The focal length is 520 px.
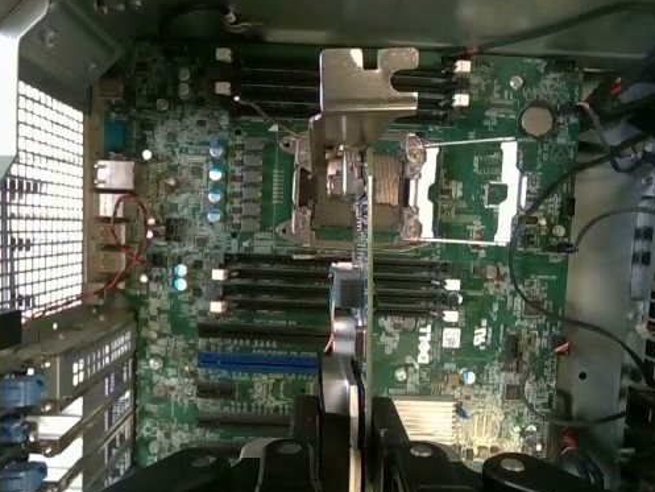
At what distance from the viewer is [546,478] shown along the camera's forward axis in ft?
0.322

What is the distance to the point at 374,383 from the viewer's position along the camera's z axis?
1.123 feet

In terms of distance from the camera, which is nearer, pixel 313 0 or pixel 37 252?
pixel 37 252

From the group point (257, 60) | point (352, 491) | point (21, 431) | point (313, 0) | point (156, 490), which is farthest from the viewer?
point (257, 60)

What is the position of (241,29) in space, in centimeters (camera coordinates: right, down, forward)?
(-5.2, -13.0, 31.7)

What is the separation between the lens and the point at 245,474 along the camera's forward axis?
103 millimetres

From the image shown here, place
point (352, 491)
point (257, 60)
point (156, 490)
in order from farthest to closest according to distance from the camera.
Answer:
point (257, 60) > point (352, 491) > point (156, 490)

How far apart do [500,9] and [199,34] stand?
0.573 feet

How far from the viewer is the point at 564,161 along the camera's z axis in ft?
1.123

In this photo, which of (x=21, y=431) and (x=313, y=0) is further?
(x=313, y=0)

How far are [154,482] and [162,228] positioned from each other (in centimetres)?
25.9

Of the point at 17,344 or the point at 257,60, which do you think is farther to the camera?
the point at 257,60

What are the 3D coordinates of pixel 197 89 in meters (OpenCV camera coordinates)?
(-0.083, -0.100, 0.333)

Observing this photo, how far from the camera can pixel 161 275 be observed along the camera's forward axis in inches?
13.21

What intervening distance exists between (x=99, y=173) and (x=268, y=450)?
245 millimetres

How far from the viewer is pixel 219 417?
1.103ft

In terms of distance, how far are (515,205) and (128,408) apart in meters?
0.268

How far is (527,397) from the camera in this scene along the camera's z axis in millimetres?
346

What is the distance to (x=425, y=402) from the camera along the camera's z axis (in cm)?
34.0

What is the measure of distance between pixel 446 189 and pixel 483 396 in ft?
0.457

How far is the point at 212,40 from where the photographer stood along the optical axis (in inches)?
12.98

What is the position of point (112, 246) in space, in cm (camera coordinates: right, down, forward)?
(-13.6, 0.0, 32.2)

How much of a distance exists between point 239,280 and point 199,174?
7.2 centimetres
